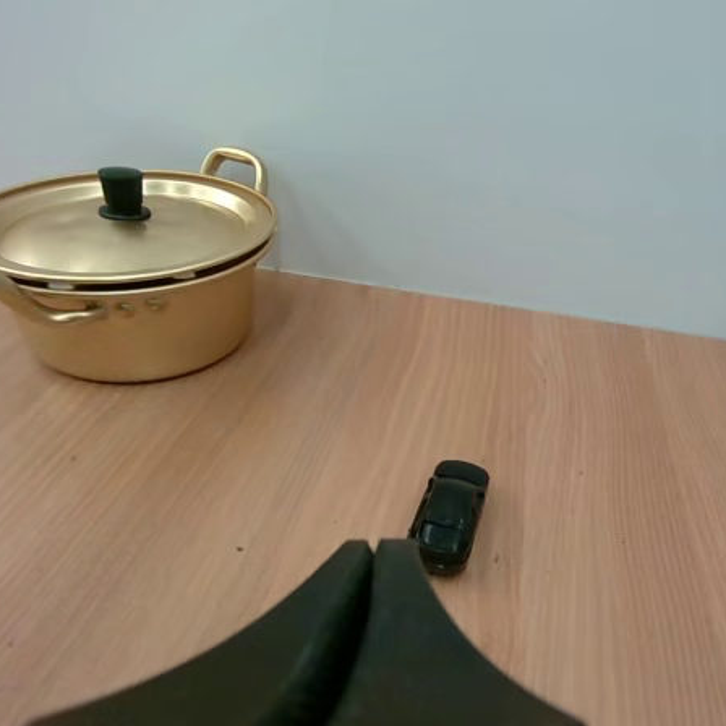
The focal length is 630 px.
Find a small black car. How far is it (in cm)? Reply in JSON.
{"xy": [448, 517], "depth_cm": 27.3}
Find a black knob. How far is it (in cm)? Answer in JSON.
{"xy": [123, 182], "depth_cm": 34.5}
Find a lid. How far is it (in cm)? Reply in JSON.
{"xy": [115, 226], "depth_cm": 34.6}
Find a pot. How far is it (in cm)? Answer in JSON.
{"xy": [119, 266], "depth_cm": 31.3}
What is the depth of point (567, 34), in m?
0.376
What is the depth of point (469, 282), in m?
0.481
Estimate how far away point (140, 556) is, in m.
0.262
